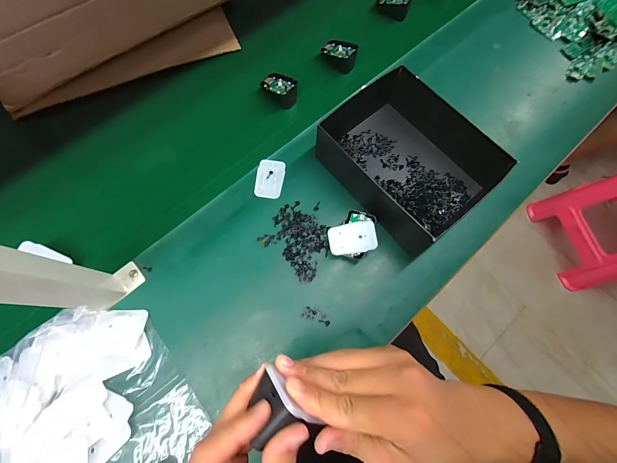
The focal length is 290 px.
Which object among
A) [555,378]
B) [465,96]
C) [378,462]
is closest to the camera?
[378,462]

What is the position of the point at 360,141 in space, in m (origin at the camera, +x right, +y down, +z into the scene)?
(0.092, -0.157, 0.514)

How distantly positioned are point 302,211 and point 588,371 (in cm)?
143.2

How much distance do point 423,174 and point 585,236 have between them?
113.7 cm

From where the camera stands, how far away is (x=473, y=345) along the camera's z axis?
3.723 feet

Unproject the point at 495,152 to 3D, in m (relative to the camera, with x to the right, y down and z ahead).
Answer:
(0.276, -0.117, 0.432)

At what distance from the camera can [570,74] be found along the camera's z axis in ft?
1.959

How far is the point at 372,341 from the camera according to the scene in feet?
1.371

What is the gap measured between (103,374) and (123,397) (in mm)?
41

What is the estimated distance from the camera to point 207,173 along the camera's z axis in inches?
20.39

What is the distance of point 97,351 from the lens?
1.295ft

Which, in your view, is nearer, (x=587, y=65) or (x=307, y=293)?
(x=307, y=293)

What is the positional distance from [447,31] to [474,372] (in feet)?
3.659

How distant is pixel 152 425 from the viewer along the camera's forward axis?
0.383 meters

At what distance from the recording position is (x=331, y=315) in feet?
1.416

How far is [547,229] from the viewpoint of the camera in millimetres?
1359

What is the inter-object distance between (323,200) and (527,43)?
1.877 feet

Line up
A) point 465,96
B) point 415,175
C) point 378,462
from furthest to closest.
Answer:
point 465,96 → point 415,175 → point 378,462

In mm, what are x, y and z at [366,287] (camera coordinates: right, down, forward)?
(88, 86, 445)

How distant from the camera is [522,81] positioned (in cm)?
59.5

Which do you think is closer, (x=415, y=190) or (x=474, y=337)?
(x=415, y=190)

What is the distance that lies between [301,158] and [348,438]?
1.310ft

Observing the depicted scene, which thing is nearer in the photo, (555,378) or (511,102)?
(511,102)
